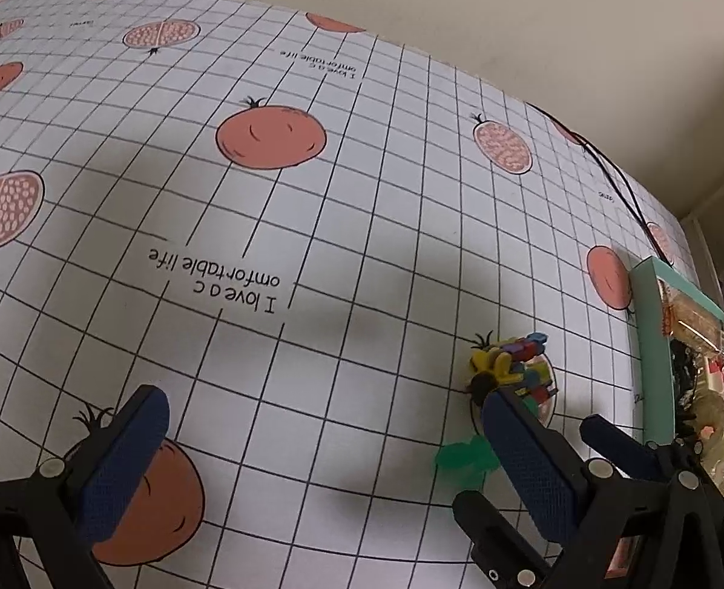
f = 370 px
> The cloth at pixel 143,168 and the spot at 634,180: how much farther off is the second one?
about 20.9 centimetres
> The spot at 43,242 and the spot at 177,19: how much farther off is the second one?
about 11.2 centimetres
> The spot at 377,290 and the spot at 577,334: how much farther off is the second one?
about 3.7 centimetres
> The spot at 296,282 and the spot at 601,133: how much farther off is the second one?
about 23.7 centimetres
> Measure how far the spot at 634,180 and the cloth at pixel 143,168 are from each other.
about 54.8 centimetres
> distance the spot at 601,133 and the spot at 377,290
about 46.7 centimetres
